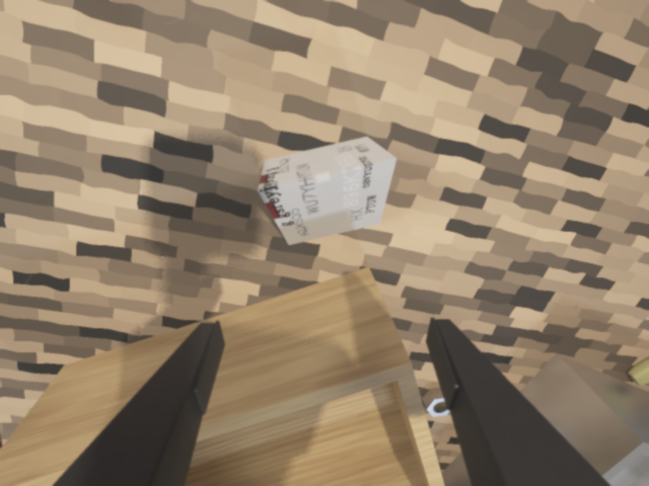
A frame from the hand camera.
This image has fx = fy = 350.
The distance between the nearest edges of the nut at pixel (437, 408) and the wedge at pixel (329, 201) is 15 cm.
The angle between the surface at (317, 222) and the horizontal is 47 deg.
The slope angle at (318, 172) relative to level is 88 deg.
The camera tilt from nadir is 26 deg.
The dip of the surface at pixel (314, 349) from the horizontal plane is 90 deg.
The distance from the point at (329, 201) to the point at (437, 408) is 21 cm.
